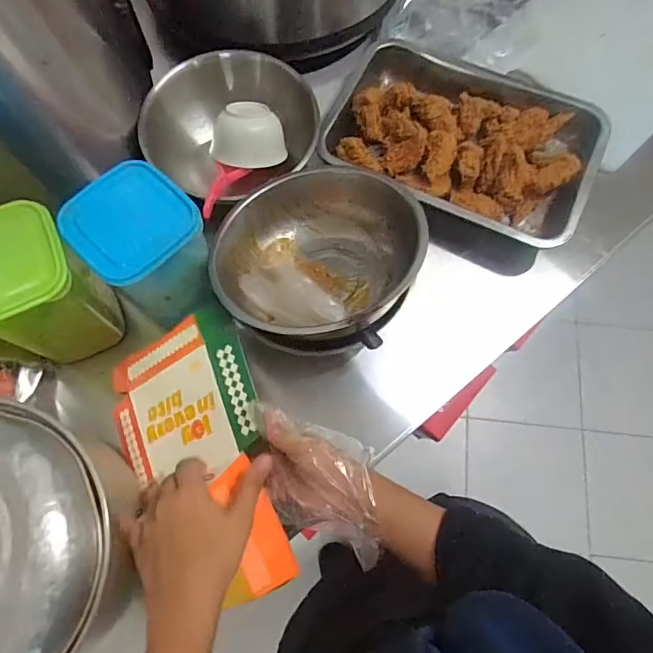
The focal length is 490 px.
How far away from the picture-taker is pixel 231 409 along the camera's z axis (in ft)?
1.391

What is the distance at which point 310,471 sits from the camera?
0.404m

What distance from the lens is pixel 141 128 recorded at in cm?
53.2

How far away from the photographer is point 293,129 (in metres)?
0.558

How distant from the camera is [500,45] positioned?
648 mm

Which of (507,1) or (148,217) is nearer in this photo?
(148,217)

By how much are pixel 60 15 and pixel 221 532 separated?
46.7 centimetres

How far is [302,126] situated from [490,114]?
8.95 inches

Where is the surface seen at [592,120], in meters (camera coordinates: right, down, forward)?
(0.314, -0.244, 0.574)

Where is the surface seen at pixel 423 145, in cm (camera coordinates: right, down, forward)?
(11.3, -21.2, 56.8)

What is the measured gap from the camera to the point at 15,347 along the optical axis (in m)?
0.469

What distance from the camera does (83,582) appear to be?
1.079 ft

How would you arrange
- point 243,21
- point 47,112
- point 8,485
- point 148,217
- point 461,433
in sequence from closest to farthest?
point 8,485
point 148,217
point 47,112
point 243,21
point 461,433

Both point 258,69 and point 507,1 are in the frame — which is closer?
point 258,69

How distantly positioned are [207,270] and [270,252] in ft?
0.222

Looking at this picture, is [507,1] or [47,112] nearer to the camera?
[47,112]

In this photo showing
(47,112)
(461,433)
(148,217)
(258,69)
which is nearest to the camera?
(148,217)

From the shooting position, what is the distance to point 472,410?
4.117ft

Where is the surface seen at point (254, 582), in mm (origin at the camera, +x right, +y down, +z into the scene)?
(-54, 194, 367)

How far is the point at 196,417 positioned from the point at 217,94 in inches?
13.92

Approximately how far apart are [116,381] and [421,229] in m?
0.344

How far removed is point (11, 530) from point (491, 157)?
56.6 centimetres

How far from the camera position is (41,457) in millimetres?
348
